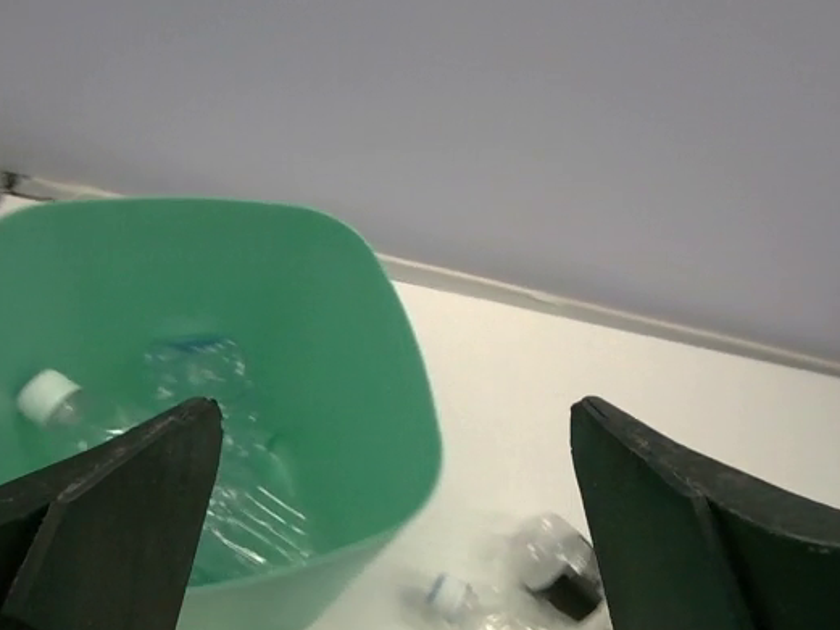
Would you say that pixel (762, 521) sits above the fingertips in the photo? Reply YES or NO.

NO.

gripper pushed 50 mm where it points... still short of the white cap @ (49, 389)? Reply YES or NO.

YES.

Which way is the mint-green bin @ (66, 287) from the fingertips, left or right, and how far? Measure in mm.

182 mm to the left or so.

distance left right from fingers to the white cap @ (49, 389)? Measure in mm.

Looks like 200 mm to the left.

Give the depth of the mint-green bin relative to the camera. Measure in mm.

333 mm from the camera.

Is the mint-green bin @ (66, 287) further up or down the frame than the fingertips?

In the frame, the mint-green bin @ (66, 287) appears further up.

